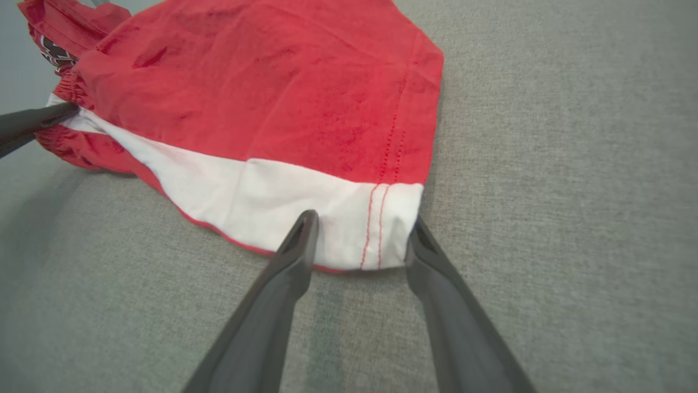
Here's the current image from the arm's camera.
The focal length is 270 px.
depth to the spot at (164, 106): 17.5 centimetres
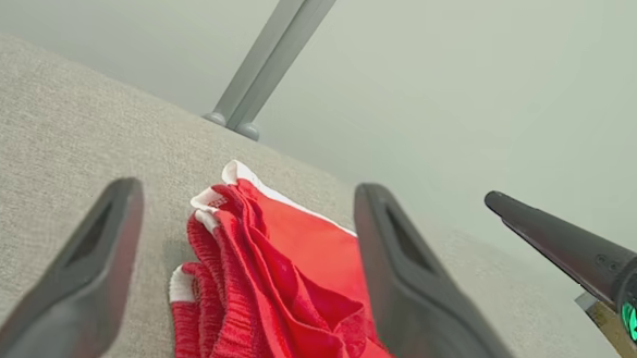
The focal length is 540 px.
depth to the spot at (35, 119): 29.8 centimetres
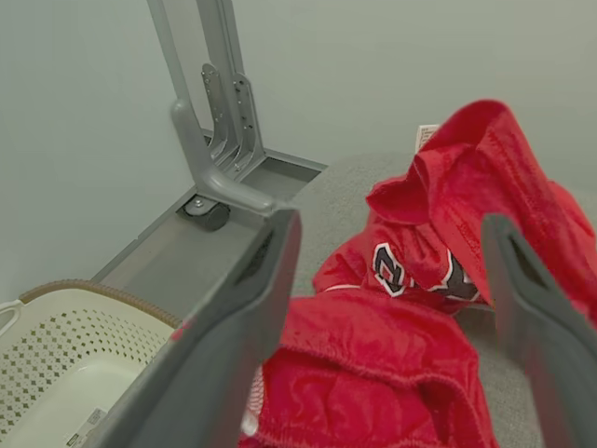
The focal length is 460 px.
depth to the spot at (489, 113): 20.4 centimetres
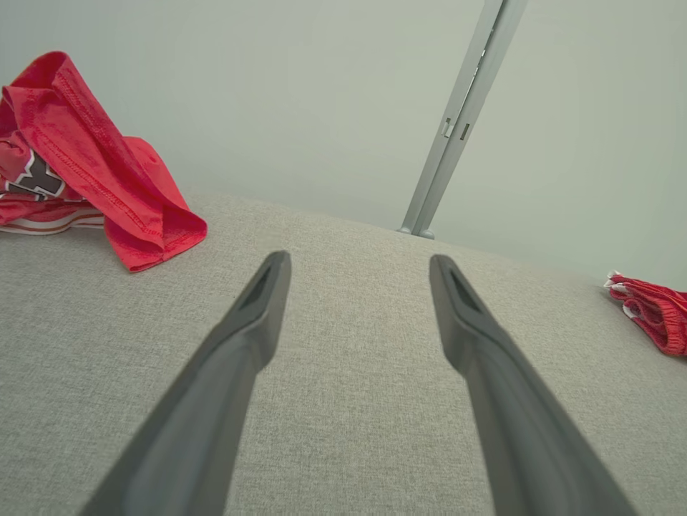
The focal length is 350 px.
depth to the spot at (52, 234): 28.7 centimetres
